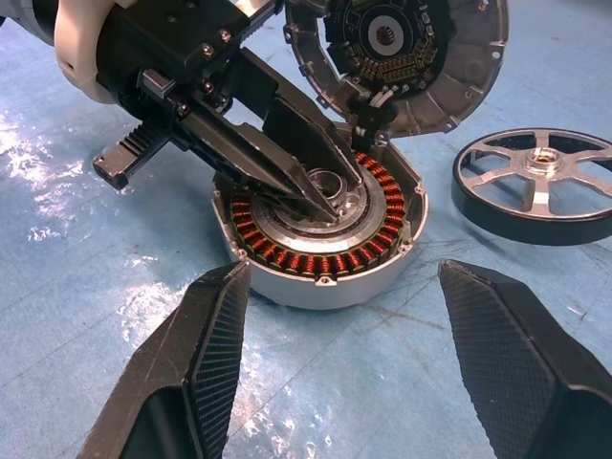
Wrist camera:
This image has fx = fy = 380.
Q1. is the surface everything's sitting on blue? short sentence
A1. Yes, the surface is blue.

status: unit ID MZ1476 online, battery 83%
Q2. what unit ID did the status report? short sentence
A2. The unit ID is MZ1476.

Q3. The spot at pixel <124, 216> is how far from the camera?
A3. 0.198 meters

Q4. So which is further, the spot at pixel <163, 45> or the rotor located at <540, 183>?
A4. the rotor located at <540, 183>

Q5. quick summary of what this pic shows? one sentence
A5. A black robotic gripper is reaching into an opened round motor with a ring of copper windings, with a spoked wheel-like part lying to its right.

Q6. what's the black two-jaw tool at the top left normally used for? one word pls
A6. Gripping

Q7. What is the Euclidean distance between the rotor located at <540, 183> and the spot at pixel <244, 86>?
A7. 0.153 meters

